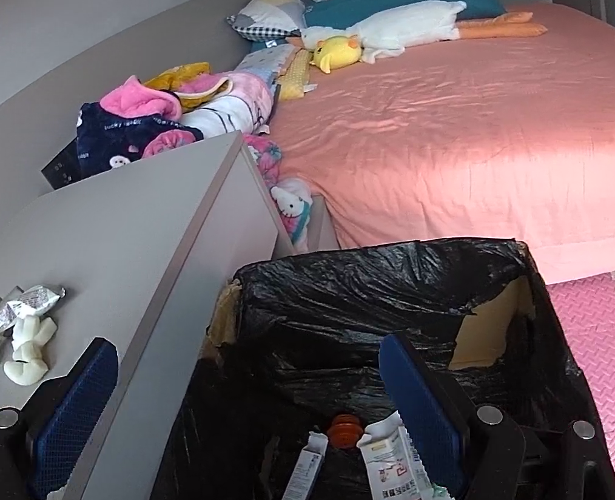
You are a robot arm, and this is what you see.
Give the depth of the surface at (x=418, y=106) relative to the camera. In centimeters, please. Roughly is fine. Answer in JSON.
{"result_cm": 98}
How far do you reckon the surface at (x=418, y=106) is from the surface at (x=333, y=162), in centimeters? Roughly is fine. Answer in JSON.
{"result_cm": 34}
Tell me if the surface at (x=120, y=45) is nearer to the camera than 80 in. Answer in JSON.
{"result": true}
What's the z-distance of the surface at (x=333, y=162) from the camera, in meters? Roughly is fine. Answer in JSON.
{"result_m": 0.88}
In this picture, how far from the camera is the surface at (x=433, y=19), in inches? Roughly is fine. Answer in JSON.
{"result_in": 51}
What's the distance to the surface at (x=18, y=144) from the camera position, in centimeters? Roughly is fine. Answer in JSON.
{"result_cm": 58}
